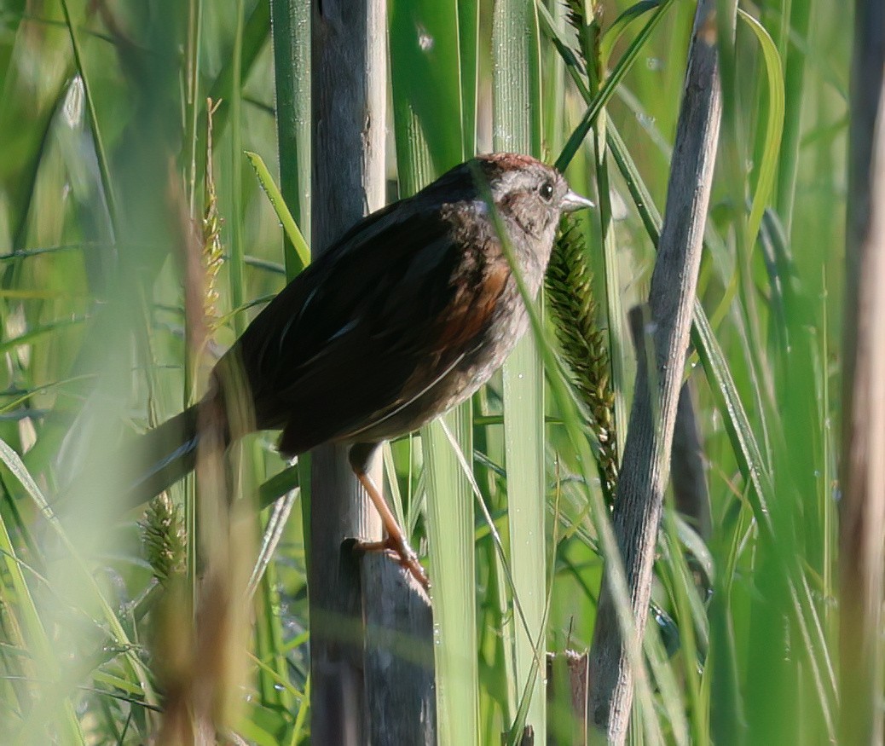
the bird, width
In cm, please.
4.6 cm
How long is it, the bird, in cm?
12.3 cm
